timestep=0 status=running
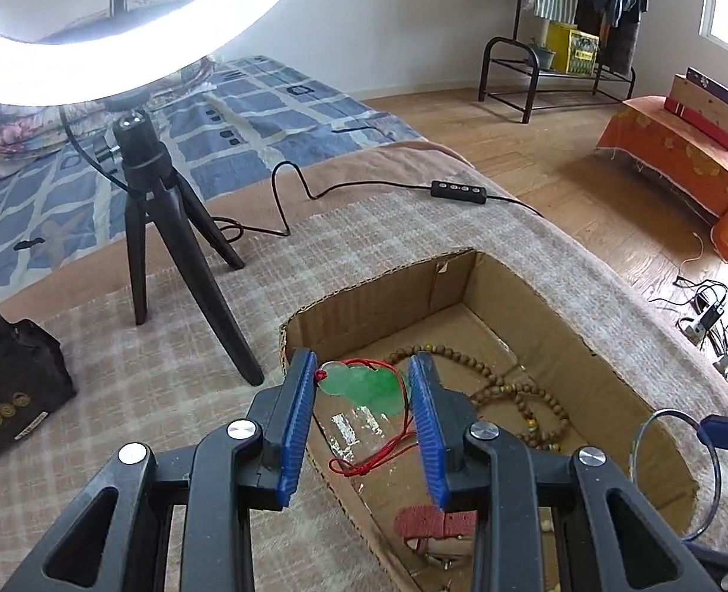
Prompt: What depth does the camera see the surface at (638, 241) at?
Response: Somewhere near 0.931 metres.

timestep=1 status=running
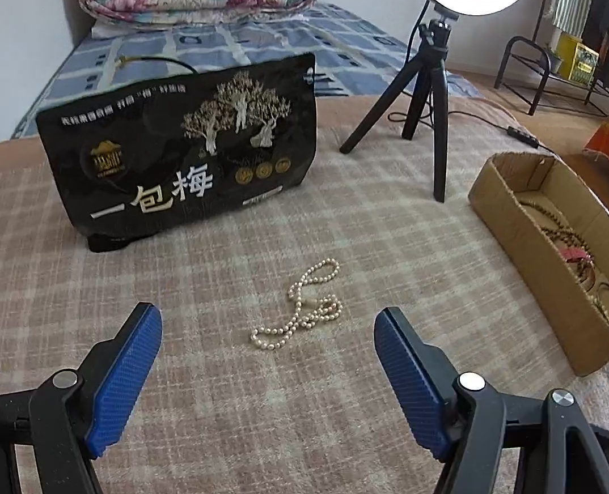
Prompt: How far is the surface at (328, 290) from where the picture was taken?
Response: That's 0.293 metres.

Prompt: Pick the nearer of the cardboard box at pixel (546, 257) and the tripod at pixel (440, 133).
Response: The cardboard box is closer.

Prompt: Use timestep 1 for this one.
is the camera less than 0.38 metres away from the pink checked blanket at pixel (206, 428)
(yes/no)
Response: Yes.

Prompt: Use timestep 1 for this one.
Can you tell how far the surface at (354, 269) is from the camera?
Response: Looks like 0.310 metres.

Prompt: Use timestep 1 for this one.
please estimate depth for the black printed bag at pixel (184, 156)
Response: Roughly 0.272 metres.

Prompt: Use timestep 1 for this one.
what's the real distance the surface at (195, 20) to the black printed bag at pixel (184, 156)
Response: I'd say 0.854 metres.

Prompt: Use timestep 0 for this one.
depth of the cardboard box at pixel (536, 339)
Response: Estimated at 0.249 metres.

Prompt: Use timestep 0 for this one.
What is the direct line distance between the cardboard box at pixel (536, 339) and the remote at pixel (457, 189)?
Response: It's about 0.242 metres.

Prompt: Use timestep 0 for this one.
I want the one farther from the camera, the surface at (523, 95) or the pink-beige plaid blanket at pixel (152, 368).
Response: The surface at (523, 95) is further.

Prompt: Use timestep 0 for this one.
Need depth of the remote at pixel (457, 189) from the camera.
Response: The depth is 0.427 metres.

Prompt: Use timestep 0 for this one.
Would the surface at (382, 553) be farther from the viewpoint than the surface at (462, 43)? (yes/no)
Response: No.

